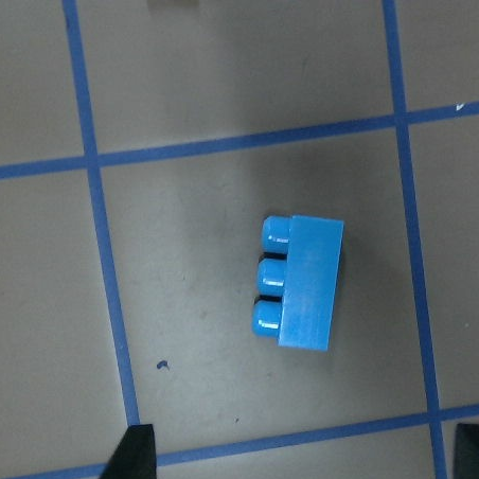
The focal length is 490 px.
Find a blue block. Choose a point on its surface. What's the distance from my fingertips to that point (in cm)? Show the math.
Where the fingertips would meet: pixel (307, 432), depth ≈ 16.0 cm
Blue block: pixel (301, 280), depth ≈ 35.6 cm
Ahead = object depth − fingertip depth = 35.6 − 16.0 = 19.6 cm
Right of the fingertips ≈ 1.1 cm
Down from the fingertips ≈ -4.0 cm
Straight-line distance = √(ahead² + right² + down²) = √(19.6² + 1.1² + (-4.0)²) = 20.0 cm
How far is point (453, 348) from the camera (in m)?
0.399
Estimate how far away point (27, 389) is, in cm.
38.6
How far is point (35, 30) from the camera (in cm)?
36.4
